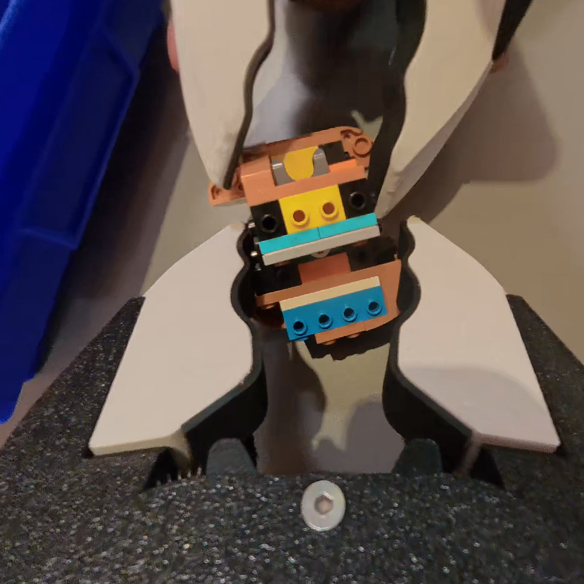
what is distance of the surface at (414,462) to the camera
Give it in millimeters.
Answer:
Its depth is about 59 millimeters.
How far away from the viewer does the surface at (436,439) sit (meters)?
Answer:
The camera is 0.069 meters from the surface at (436,439).
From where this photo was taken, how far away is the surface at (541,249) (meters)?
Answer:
I'd say 0.141 meters.
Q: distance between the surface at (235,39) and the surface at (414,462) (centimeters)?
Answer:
I'd say 9.8 centimeters.
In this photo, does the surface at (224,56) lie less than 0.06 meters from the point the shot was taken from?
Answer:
No
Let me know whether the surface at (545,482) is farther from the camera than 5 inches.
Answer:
No
